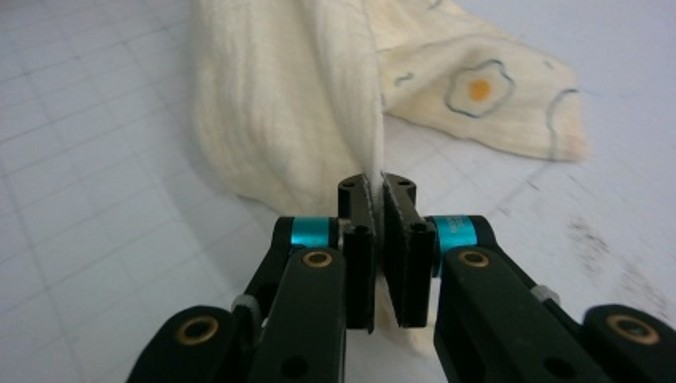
The depth of point (635, 23) is 24.8 centimetres.
In the depth comparison of point (652, 139) and the cloth at pixel (319, 102), the closer one is the cloth at pixel (319, 102).
Between point (587, 50) and point (177, 195), the lens is nearest to point (177, 195).
